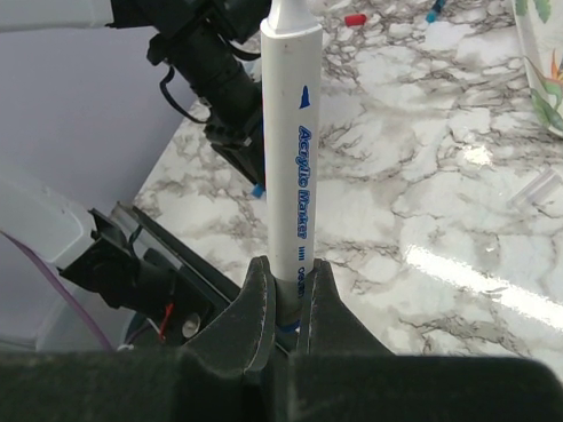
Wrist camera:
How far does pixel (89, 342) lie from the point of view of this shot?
About 0.699 m
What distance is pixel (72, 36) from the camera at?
About 0.714 m
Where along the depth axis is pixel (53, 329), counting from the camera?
About 0.794 m
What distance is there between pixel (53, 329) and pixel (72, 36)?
About 0.486 m
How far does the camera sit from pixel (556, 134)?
About 0.336 m
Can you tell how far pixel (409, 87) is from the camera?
About 0.488 m
